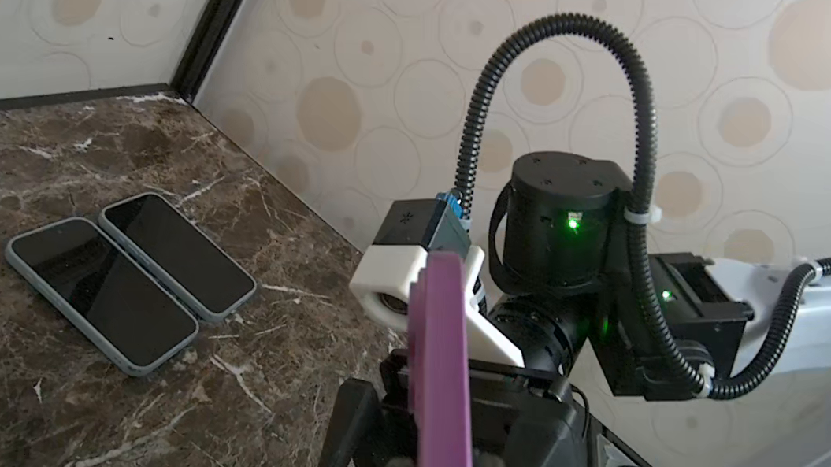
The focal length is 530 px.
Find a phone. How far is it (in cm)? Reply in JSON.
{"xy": [76, 268], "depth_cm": 43.8}
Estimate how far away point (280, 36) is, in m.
0.78
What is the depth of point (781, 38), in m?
0.62
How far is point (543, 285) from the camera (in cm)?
28.9
